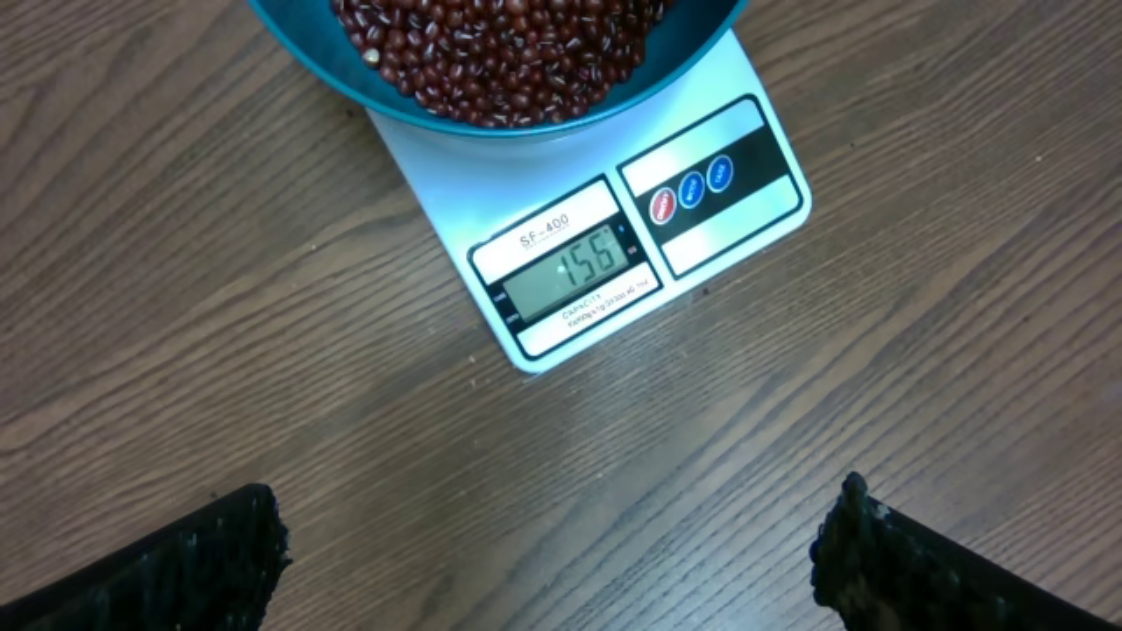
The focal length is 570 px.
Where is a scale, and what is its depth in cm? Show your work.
Position in the image: (598, 218)
Endpoints: (446, 248), (755, 75)
Size in the image = √((755 - 446)² + (248 - 75)²) = 354 px
True size ≈ 15.1 cm
Distance = focal length · true size / size in the image = 570 · 15.1 / 354 = 24.3 cm
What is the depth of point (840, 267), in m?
0.27
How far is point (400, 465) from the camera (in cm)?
25.9
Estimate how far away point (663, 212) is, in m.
0.24
